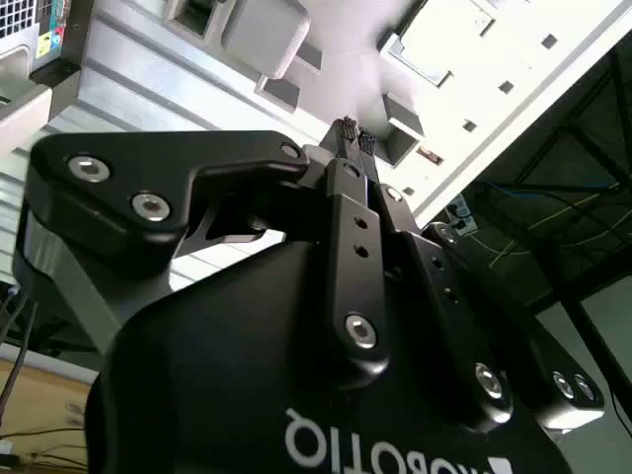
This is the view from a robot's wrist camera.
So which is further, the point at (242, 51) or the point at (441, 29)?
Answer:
The point at (441, 29).
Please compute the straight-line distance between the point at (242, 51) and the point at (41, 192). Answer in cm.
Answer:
Approx. 11.3 cm.
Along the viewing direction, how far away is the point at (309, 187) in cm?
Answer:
Approx. 11.6 cm.
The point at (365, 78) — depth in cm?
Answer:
Approx. 30.1 cm.
